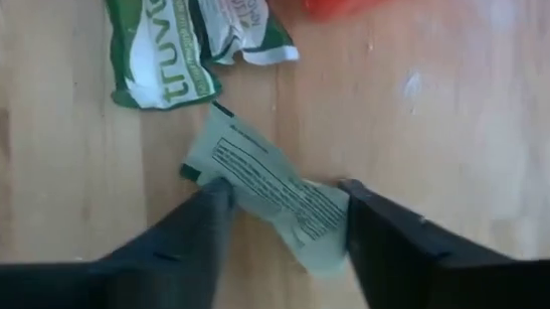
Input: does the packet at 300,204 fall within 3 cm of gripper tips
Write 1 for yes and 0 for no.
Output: 1
